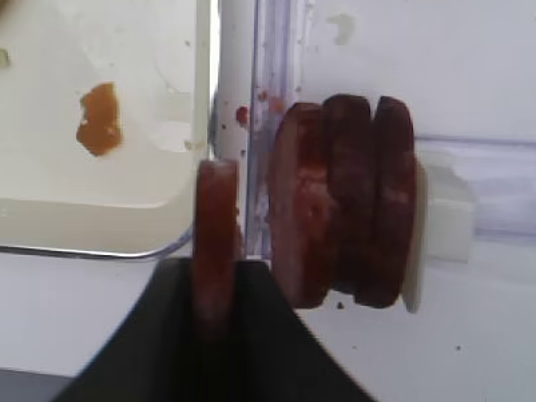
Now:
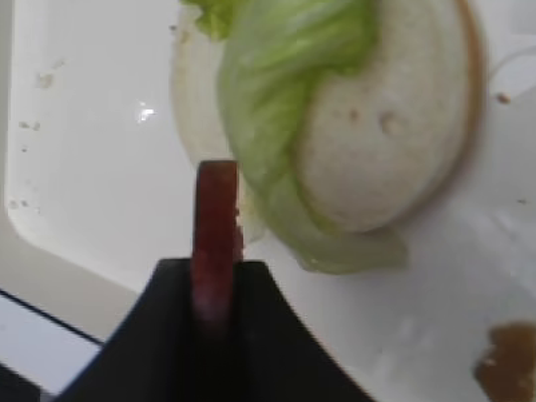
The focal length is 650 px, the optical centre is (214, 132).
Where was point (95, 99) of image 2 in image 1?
out of view
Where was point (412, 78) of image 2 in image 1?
out of view
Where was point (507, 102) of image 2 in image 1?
out of view
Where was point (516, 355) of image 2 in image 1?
[103, 112]
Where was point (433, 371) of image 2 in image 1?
[51, 150]
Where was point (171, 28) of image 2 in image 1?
out of view
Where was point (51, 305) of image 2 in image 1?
out of view
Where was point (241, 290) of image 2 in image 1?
on the gripper
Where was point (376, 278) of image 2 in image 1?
out of view
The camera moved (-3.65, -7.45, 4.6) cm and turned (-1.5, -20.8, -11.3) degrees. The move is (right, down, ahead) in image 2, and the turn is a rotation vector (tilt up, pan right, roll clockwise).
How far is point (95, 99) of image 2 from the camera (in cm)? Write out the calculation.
In image 1: out of view, so can't triangulate
Depth ~ 24.5 cm
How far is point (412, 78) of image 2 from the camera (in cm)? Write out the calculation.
In image 1: out of view, so can't triangulate
Depth ~ 17.0 cm
